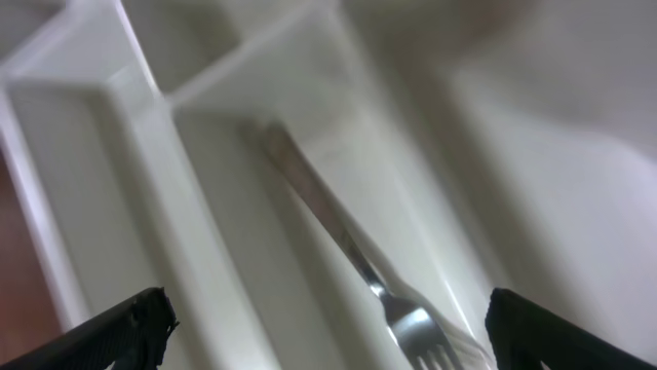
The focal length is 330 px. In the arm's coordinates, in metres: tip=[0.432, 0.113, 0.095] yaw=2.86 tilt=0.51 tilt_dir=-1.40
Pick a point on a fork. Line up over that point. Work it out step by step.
Fork: at (416, 330)
Where the gripper would land: (367, 249)
Offset right in the image ≈ 0.027 m
Offset up in the image ≈ -0.044 m
Image right, in the arm's axes = (cos(yaw), sin(yaw)) = (cos(2.86), sin(2.86)) = (-0.961, 0.278)
Image up, in the arm's axes = (-sin(yaw), cos(yaw)) = (-0.278, -0.961)
Move = offset right · image right + offset up · image up = 0.027 · (-0.961, 0.278) + (-0.044) · (-0.278, -0.961) = (-0.014, 0.050) m
Target = tip + move = (0.432, 0.113) + (-0.014, 0.050) = (0.418, 0.163) m
Length of the move = √((-0.014)² + 0.050²) = 0.052 m
Lined up to begin with (within 0.02 m)? 0.052 ≥ 0.02, so no
